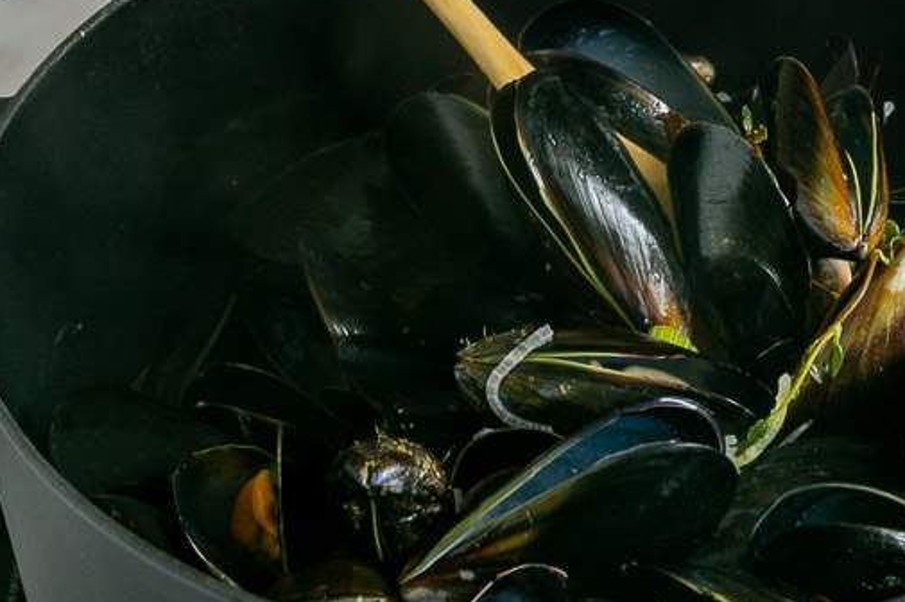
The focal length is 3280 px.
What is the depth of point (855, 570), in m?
0.715
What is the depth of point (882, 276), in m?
0.771
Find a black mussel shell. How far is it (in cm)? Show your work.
Position in the image: (588, 502)
Opposite edges: (402, 584), (717, 448)
Size in pixels = √((717 − 402)² + (584 − 448)²) = 343 px
Physical size ≈ 7.5 cm
Distance = focal length × physical size / size in pixels = 3280 × 7.5 / 343 = 71.7 cm
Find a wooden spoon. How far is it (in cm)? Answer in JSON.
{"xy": [461, 4], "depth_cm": 82.6}
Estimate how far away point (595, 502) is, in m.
0.711
